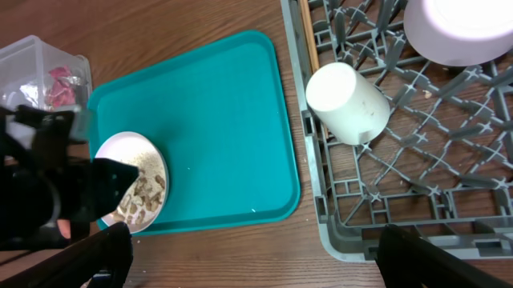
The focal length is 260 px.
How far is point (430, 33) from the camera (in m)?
0.269
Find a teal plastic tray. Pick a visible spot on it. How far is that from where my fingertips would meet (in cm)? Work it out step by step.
Where the fingertips would meet: at (253, 238), depth: about 9.5 cm
Teal plastic tray: at (202, 102), depth: about 45.3 cm
Forward = object depth - fingertip depth = 45.3 - 9.5 = 35.8 cm
Right of the fingertips: about -9.0 cm
Down from the fingertips: about -10.5 cm
Distance = sqrt(forward^2 + right^2 + down^2) = sqrt(35.8^2 + (-9.0)^2 + (-10.5)^2) = 38.4 cm
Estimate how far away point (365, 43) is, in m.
0.359
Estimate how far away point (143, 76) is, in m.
0.497
